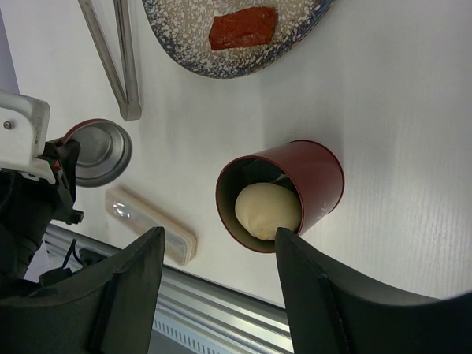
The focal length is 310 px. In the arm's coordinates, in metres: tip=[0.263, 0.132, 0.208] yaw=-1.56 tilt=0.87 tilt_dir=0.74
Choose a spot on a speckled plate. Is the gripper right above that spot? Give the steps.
Speckled plate: at (180, 23)
Where the gripper would land: (315, 185)
Gap right in the picture ≈ -0.204 m
Gap up in the picture ≈ 0.157 m
Picture right, in the arm's axes = (cos(yaw), sin(yaw)) = (cos(-1.56), sin(-1.56)) = (0.011, -1.000)
Picture up, in the arm's axes = (-sin(yaw), cos(yaw)) = (1.000, 0.011)
Move = gap right · picture right + gap up · picture up = -0.204 · (0.011, -1.000) + 0.157 · (1.000, 0.011) = (0.155, 0.206) m
Target = tip + move = (0.263, 0.132) + (0.155, 0.206) = (0.418, 0.338) m
Distance to move = √(0.155² + 0.206²) = 0.258 m
Lined up (within 0.02 m)? 0.258 ≥ 0.02, so no
